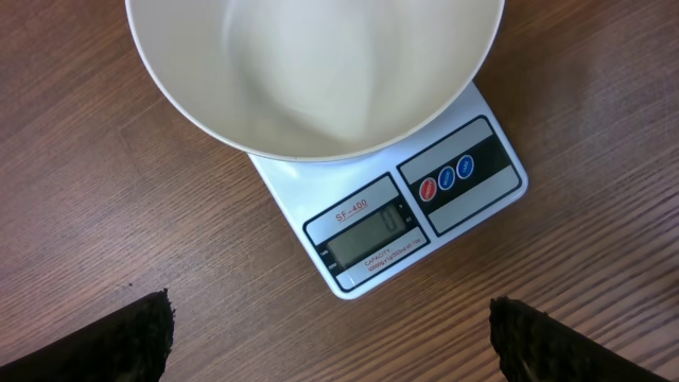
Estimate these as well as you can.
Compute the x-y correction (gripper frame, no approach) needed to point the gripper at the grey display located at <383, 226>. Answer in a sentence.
The alignment correction needed for the grey display located at <383, 226> in gripper coordinates is 0.030 metres right and 0.049 metres down.
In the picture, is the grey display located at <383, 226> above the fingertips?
Yes.
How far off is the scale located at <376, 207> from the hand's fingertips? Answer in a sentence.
Distance is 0.137 metres.
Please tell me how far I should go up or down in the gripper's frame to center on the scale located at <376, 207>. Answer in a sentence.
For the arm to point straight at the scale located at <376, 207>, its up/down shift in the end effector's frame is 0.037 metres down.
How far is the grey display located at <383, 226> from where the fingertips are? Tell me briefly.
About 0.137 metres from the grey display located at <383, 226>.
